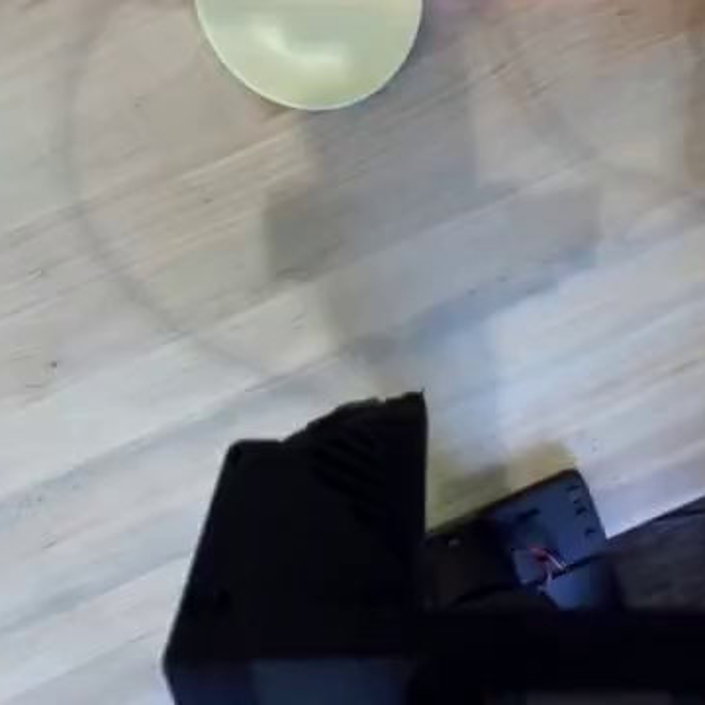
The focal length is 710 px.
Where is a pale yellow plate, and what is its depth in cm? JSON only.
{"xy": [312, 40], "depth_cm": 37.5}
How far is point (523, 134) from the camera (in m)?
0.412
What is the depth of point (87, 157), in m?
0.382
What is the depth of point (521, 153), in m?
0.416
